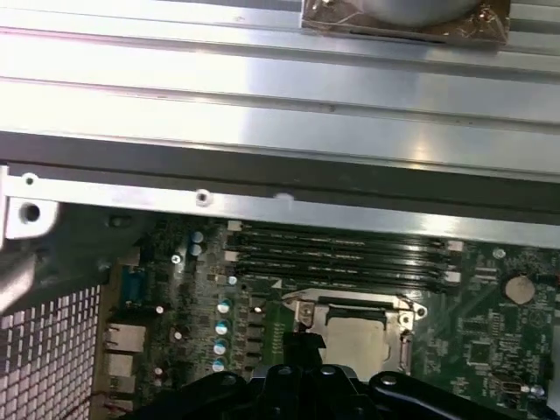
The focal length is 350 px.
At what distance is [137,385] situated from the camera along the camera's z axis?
23.9cm

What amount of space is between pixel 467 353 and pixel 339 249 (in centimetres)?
12.0

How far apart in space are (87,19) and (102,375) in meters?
0.266

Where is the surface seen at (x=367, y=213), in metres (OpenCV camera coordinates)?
(0.025, -0.001, 0.099)

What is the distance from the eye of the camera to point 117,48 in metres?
0.272

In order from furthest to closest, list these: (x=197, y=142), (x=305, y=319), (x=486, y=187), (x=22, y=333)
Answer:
1. (x=197, y=142)
2. (x=305, y=319)
3. (x=22, y=333)
4. (x=486, y=187)

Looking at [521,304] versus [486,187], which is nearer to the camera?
[486,187]

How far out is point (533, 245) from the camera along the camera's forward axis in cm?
9.8

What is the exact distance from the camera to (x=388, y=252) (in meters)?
0.247

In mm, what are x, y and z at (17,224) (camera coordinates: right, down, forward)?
(-77, 3, 100)

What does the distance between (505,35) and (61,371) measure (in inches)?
14.79

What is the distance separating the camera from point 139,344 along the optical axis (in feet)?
0.723

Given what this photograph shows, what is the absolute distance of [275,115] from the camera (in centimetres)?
27.6

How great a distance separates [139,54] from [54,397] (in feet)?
0.794

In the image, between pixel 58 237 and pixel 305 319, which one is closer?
pixel 58 237

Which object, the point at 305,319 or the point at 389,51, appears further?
the point at 389,51

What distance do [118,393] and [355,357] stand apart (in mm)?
164

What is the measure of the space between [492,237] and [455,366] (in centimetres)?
19.3

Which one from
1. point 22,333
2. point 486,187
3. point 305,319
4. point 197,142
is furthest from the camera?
point 197,142

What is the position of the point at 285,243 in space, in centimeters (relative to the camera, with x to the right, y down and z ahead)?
(0.5, 2.0, 24.8)

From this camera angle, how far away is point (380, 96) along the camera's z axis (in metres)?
0.276

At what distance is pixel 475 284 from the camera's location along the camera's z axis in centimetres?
24.8

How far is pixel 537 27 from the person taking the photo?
0.909 ft
